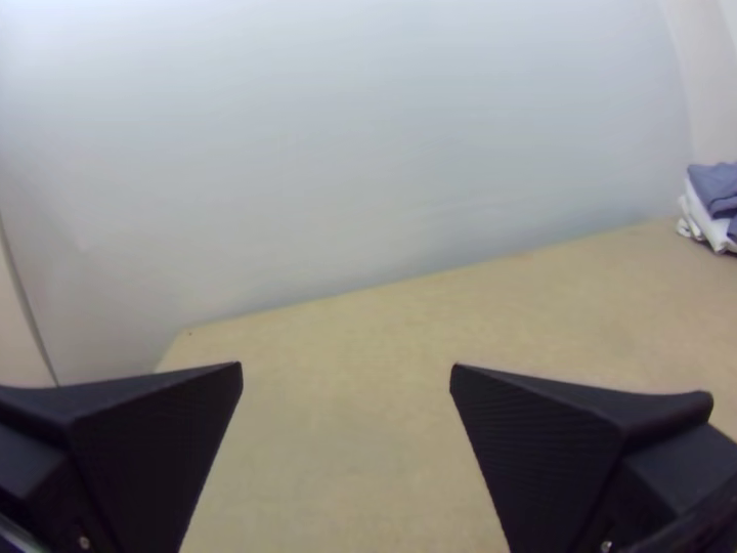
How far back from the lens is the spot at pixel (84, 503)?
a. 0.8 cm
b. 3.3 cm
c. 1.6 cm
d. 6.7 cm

b

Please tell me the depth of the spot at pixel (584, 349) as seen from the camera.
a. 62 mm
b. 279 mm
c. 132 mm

b

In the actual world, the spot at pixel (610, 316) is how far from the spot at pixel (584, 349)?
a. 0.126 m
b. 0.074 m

b

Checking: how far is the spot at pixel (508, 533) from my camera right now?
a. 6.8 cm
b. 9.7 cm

a

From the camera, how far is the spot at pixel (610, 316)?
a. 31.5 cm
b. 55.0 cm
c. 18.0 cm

a

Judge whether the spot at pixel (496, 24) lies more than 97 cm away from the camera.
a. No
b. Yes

a

